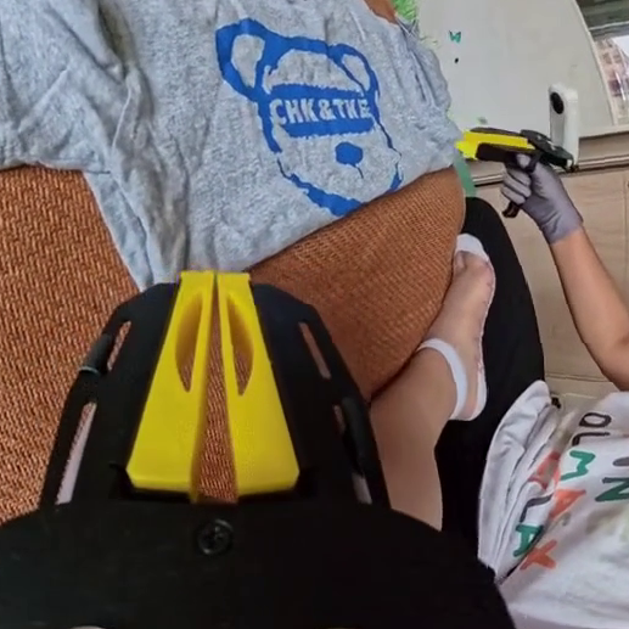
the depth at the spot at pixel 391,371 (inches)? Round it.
22 in.
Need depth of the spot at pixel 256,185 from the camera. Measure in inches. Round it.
13 in.
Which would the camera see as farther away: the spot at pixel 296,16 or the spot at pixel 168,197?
The spot at pixel 296,16.
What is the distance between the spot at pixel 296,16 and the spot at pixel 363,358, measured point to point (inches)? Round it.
20 in.
